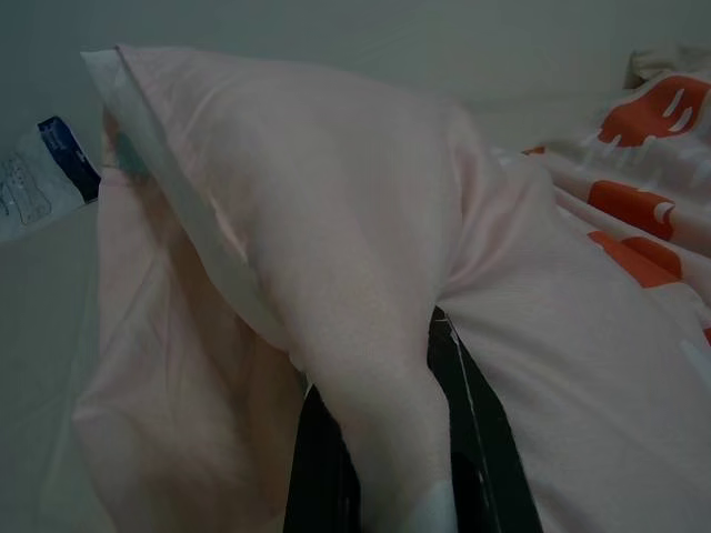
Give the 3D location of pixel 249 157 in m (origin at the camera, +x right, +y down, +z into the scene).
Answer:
(-0.024, -0.025, 0.102)

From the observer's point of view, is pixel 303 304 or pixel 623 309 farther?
pixel 623 309

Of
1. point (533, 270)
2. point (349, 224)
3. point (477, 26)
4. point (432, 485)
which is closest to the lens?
point (432, 485)

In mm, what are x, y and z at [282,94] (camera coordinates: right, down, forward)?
(-21, -48, 126)

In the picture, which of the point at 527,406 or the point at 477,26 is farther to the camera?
the point at 477,26

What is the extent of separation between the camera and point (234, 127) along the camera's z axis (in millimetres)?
113

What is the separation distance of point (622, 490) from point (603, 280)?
0.061m

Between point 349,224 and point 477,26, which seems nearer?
point 349,224

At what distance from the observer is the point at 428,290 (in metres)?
0.089

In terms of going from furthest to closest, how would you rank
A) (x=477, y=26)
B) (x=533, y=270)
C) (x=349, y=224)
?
(x=477, y=26) → (x=533, y=270) → (x=349, y=224)

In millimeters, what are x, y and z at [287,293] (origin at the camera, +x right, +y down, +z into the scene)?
(-11, 4, 74)

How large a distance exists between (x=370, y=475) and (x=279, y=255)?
0.038 meters

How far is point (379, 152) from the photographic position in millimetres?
112

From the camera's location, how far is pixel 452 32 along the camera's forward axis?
0.854 metres

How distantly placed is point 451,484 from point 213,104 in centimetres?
11.2

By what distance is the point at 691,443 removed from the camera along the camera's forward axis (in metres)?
0.101

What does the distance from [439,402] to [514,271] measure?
61mm

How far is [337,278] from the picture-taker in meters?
0.072

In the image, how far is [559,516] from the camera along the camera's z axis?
8.1 cm

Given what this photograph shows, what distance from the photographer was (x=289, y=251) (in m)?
0.078

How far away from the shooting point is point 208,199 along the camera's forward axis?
11.0 cm

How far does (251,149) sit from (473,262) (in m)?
0.060

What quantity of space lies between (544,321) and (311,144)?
6.9 centimetres
